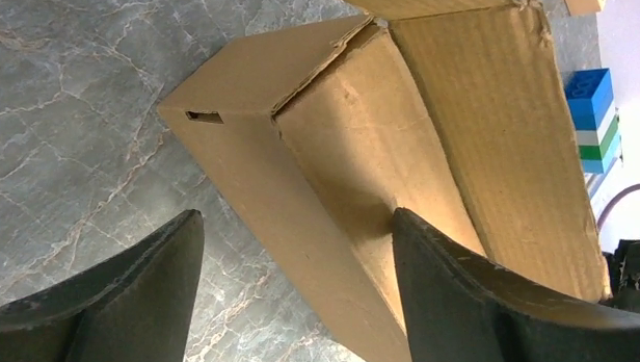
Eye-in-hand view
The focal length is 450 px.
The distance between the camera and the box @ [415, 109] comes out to 14 cm.
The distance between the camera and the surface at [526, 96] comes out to 13 cm.
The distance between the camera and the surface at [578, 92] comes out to 48 cm.
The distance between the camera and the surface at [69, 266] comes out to 17 cm.
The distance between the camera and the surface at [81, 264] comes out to 17 cm.
